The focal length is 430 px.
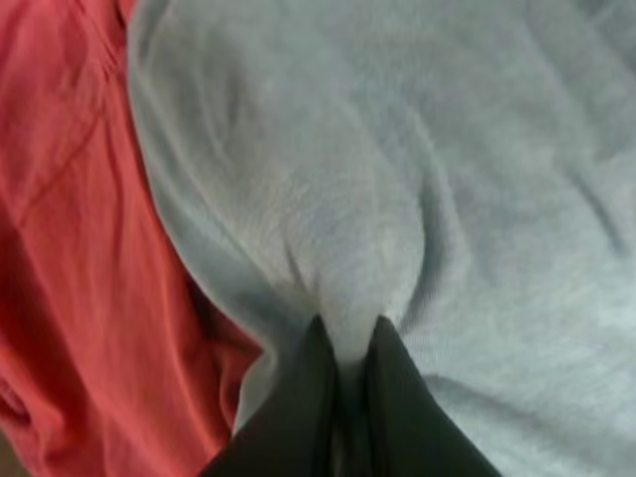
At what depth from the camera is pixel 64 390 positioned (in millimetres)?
172

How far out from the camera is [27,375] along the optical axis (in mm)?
171

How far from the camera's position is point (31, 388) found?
0.171 meters

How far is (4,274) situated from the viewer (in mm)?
175

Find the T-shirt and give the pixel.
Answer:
(459, 199)

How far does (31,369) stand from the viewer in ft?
0.564

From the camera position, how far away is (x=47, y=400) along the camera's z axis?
0.170 metres

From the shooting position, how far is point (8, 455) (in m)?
0.205
